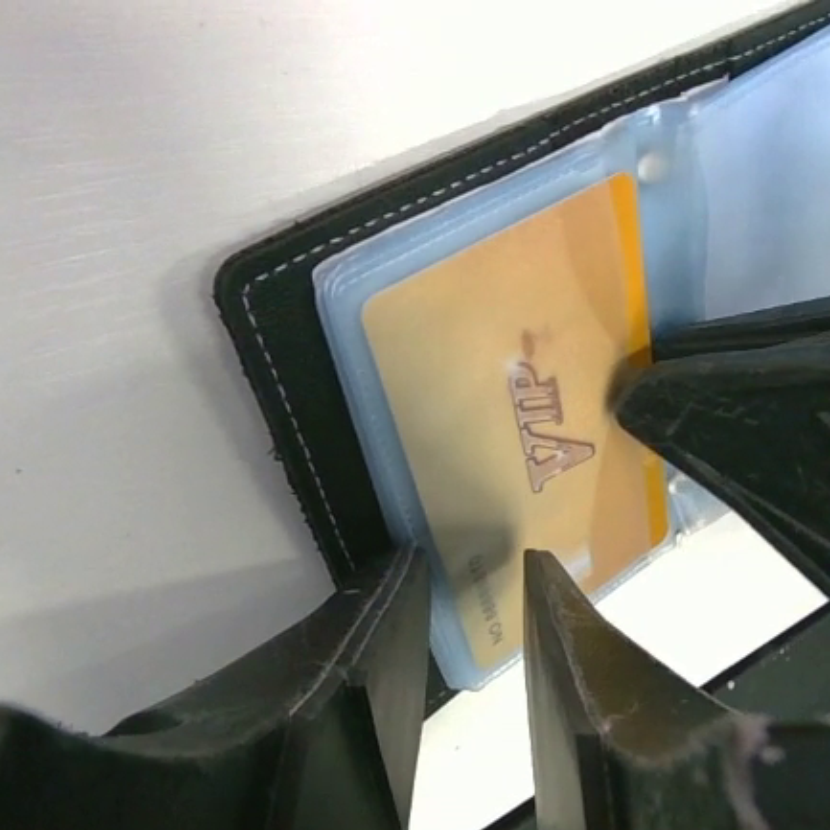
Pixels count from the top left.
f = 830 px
Is the closest approach of the TCP's axis to the gold card at pixel (507, 330) within 5cm?
[A] Yes
[B] No
[A] Yes

What is the projected distance from the fingertips to the gold card at pixel (507, 330) along the approach direction?
2.4cm

